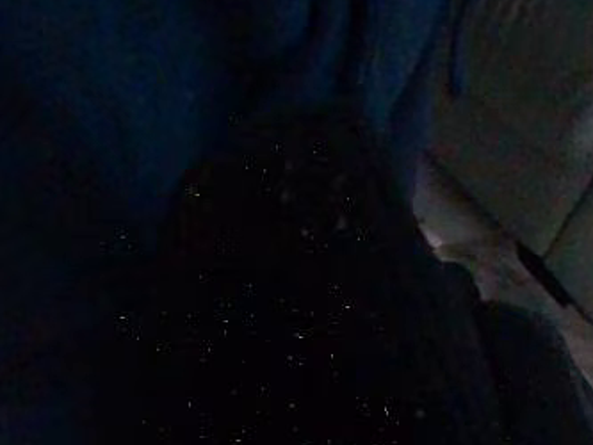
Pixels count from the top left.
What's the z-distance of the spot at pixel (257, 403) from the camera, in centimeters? 6
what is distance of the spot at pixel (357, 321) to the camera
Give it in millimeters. 61
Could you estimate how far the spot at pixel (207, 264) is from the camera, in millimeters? 72
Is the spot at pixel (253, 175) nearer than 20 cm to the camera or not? yep
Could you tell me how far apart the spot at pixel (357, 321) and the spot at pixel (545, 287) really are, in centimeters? 97
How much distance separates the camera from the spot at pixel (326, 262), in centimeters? 7
